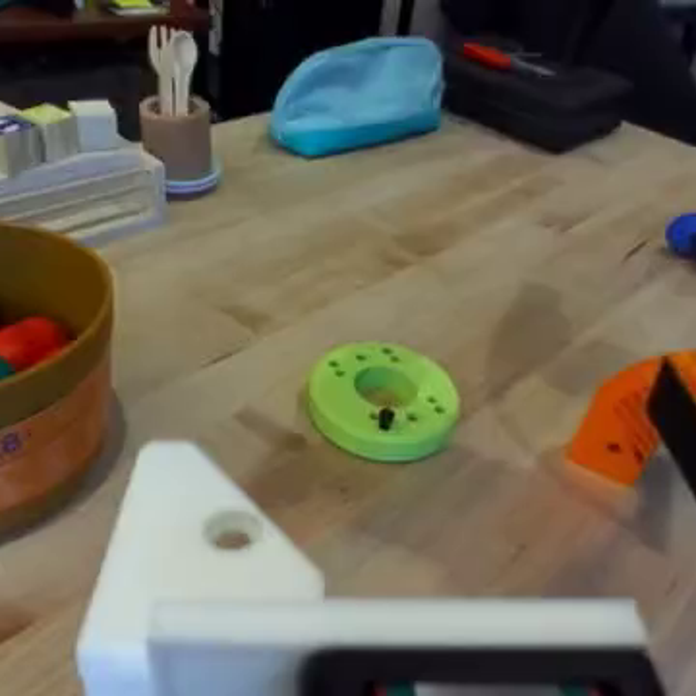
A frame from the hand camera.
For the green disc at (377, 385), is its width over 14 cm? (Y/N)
N
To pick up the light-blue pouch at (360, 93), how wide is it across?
It's about 9.9 cm across.
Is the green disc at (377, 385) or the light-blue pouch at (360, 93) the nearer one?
It's the green disc.
